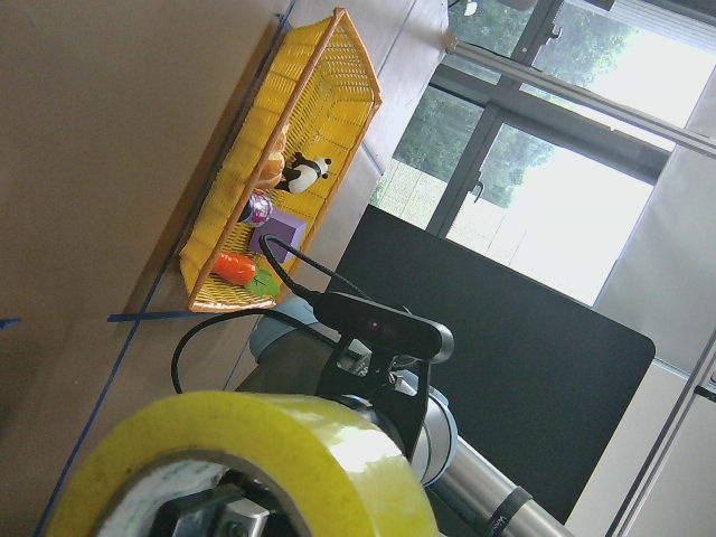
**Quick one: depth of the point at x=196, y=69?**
0.520 meters

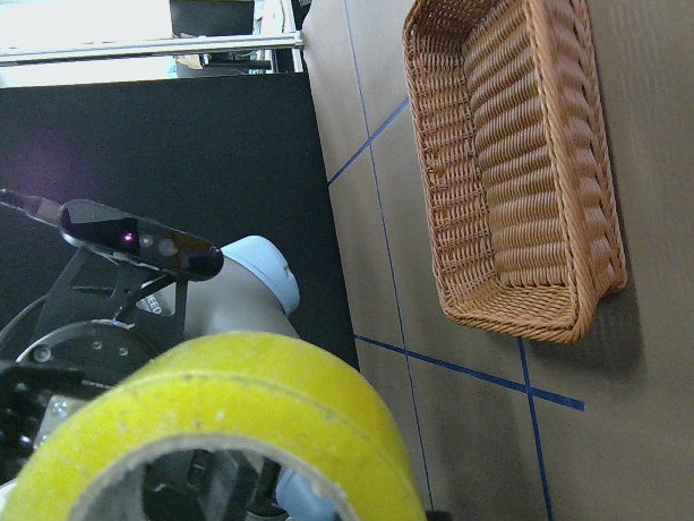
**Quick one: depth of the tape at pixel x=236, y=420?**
0.107 meters

